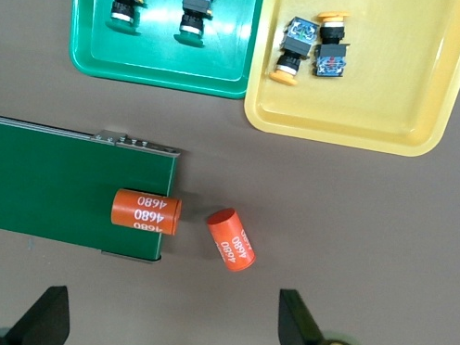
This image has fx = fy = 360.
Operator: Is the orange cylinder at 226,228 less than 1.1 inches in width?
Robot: Nope
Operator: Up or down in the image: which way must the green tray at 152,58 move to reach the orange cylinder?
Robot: Down
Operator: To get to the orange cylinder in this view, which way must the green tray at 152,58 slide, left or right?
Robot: Right
